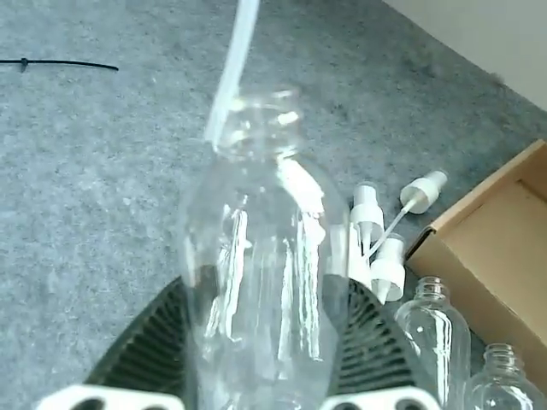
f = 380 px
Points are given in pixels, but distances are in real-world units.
<question>Distance from point [410, 311] to point [405, 149]? Roughly is fine.</question>
<answer>16 cm</answer>
<question>How far apart, point to point, are point [415, 308] and point [326, 97]? Roughly is fine.</question>
<answer>21 cm</answer>
<question>What depth does the camera see point [415, 308] at? Roughly is fine.</question>
<answer>22 cm</answer>
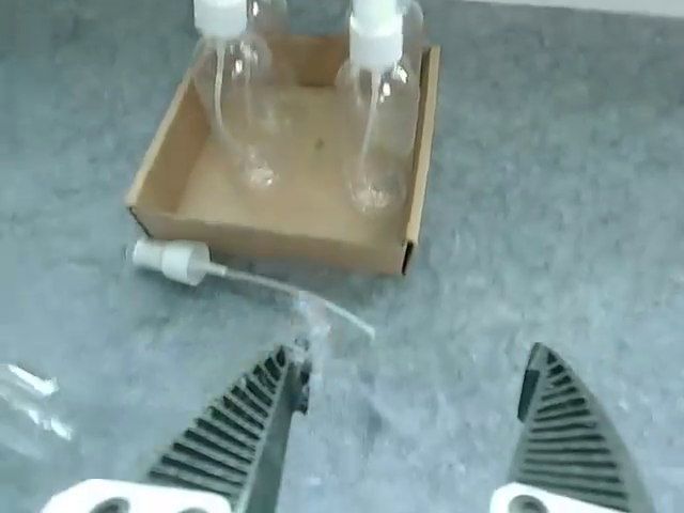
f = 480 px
<question>Distance from point [317, 450] to point [432, 291]? Roughly is fine.</question>
<answer>10 cm</answer>
<question>How far apart, point to point, are point [211, 102] and point [216, 260]? Roughly is fine.</question>
<answer>9 cm</answer>
<question>What depth does the camera see point [211, 102] at? Roughly is fine.</question>
<answer>26 cm</answer>
